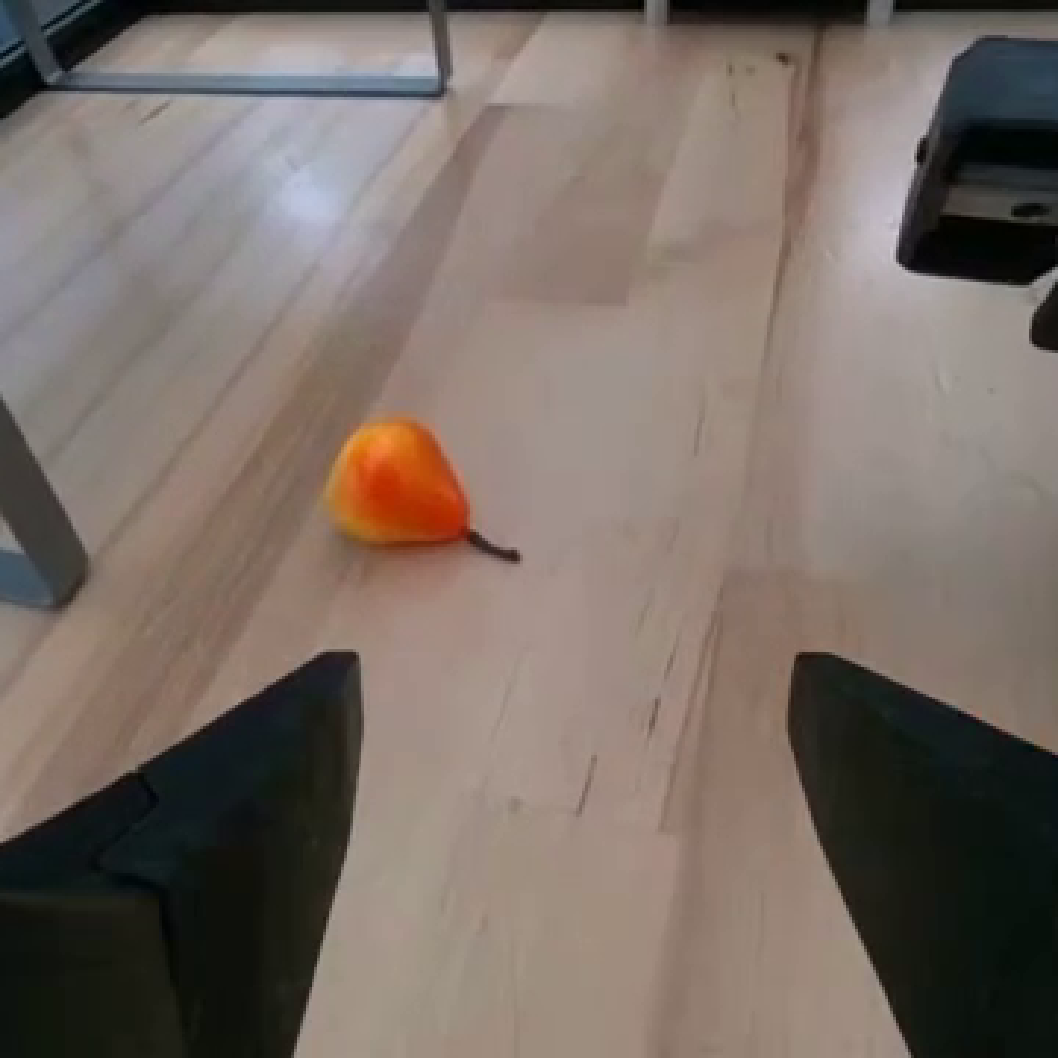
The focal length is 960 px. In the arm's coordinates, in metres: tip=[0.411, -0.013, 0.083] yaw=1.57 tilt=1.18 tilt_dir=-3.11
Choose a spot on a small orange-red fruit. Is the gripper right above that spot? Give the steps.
Small orange-red fruit: at (404, 486)
Going straight down, the gripper lands at: (586, 1006)
Error right in the image ≈ -0.037 m
Error up in the image ≈ 0.113 m
Image right, in the arm's axes = (cos(yaw), sin(yaw)) = (cos(1.57), sin(1.57)) = (0.001, 1.000)
Image up, in the arm's axes = (-sin(yaw), cos(yaw)) = (-1.000, 0.001)
Move = error right * image right + error up * image up = -0.037 * (0.001, 1.000) + 0.113 * (-1.000, 0.001) = (-0.113, -0.037) m
Target = tip + move = (0.411, -0.013) + (-0.113, -0.037) = (0.298, -0.050) m
Distance to move = sqrt((-0.113)^2 + (-0.037)^2) = 0.119 m
Lined up (within 0.02 m)? 0.119 >= 0.02, so no
